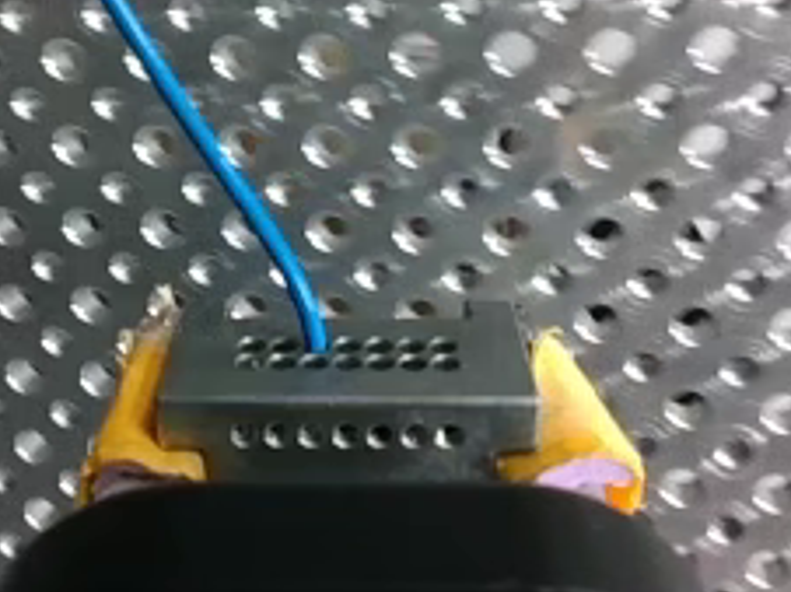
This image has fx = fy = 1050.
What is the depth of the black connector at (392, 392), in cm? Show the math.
True span ≈ 4.3 cm
Edges: (159, 389), (534, 394)
Span in pixels = √((534 − 159)² + (394 − 389)²) = 375 px
Distance = focal length × true span ÷ span in pixels = 1050 × 4.3 ÷ 375 = 12.0 cm
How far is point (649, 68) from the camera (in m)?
0.215
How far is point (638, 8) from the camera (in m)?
0.212
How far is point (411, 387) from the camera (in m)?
0.122
